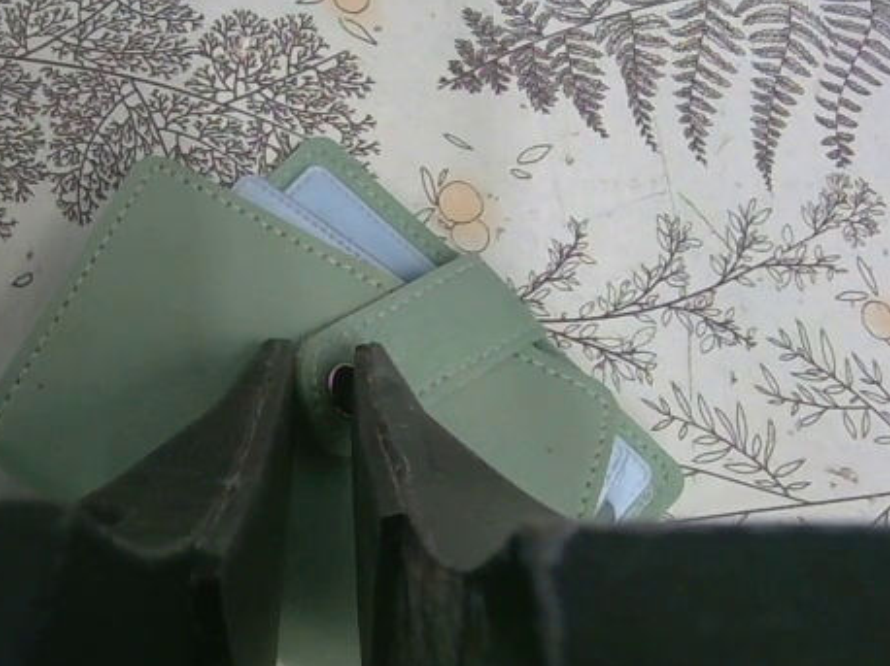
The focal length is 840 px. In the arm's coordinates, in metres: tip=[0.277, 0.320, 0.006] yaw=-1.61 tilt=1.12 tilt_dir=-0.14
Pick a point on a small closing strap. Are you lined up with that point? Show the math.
Small closing strap: at (455, 321)
Spot straight below the gripper: (318, 367)
Error right in the picture ≈ 0.027 m
Error up in the picture ≈ 0.009 m
Picture right, in the arm's axes = (cos(yaw), sin(yaw)) = (cos(-1.61), sin(-1.61)) = (-0.039, -0.999)
Picture up, in the arm's axes = (-sin(yaw), cos(yaw)) = (0.999, -0.039)
Move = error right * picture right + error up * picture up = 0.027 * (-0.039, -0.999) + 0.009 * (0.999, -0.039) = (0.008, -0.027) m
Target = tip + move = (0.277, 0.320) + (0.008, -0.027) = (0.285, 0.293) m
Length of the move = sqrt(0.008^2 + (-0.027)^2) = 0.028 m
Lined up (within 0.02 m)? 0.028 >= 0.02, so no
